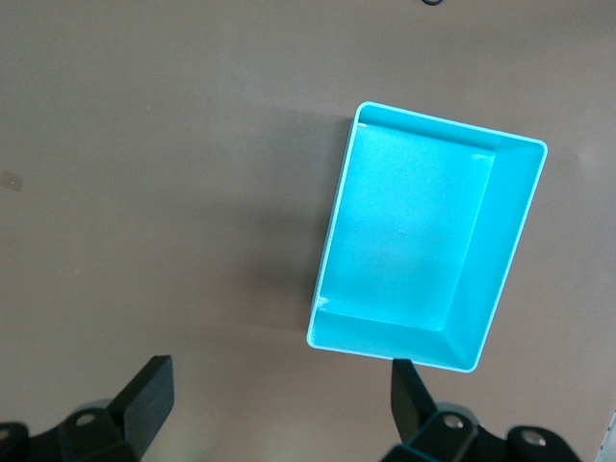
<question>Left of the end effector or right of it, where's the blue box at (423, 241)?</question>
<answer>right</answer>
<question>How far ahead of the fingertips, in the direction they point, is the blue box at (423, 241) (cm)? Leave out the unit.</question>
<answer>40.6</answer>
